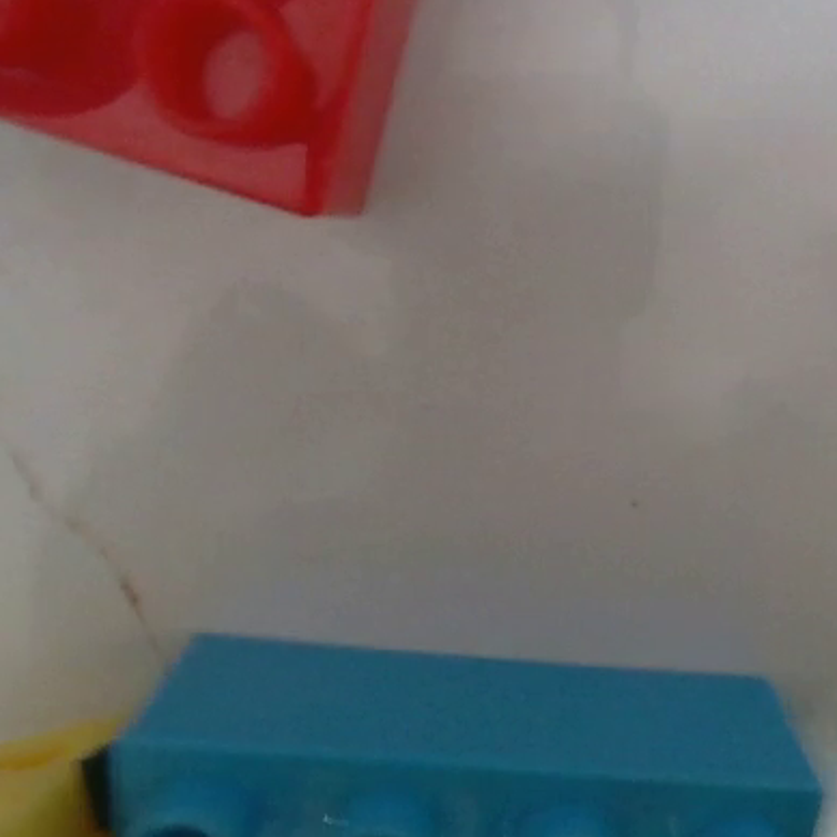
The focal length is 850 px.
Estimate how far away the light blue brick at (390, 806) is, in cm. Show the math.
Actual size: about 6.1 cm
Edges: (112, 806), (818, 806)
Size in pixels = 818 - 112 = 706 px
Depth = focal length * actual size / size in pixels = 850 * 6.1 / 706 = 7.3 cm
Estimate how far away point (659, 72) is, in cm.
7.6
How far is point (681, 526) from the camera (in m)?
0.088
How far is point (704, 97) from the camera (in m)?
0.076
